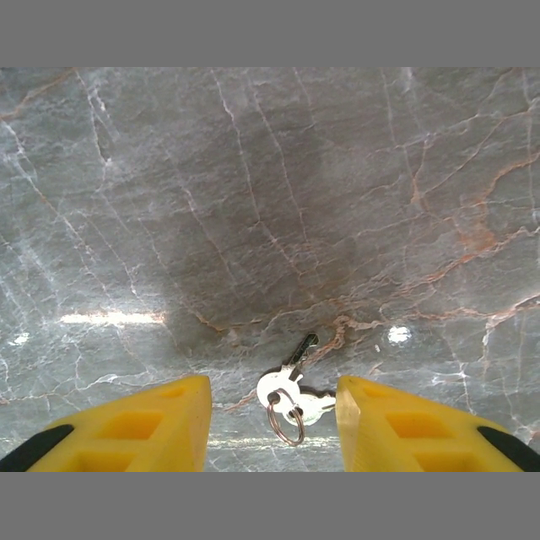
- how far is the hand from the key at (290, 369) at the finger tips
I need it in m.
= 0.014
